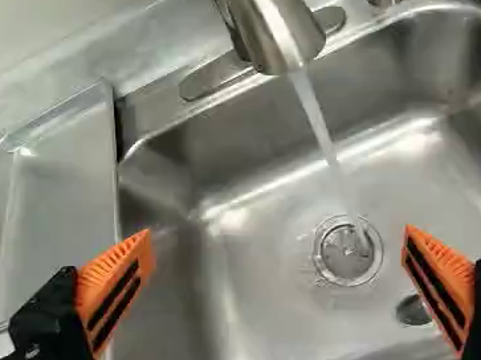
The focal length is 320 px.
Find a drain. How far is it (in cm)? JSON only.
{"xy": [343, 265], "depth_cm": 50.7}
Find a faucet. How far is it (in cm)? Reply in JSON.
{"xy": [278, 36], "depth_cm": 19.4}
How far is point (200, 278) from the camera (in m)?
0.52
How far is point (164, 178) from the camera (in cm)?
50.5
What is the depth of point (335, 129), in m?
0.54
